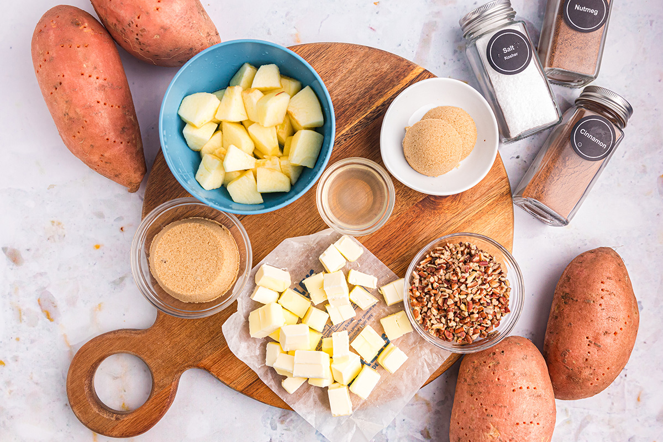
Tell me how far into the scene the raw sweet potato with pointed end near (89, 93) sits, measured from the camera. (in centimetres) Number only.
32.4
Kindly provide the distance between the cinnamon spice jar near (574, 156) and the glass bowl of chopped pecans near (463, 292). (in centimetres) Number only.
13.5
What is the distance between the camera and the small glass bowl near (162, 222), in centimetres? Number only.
37.0
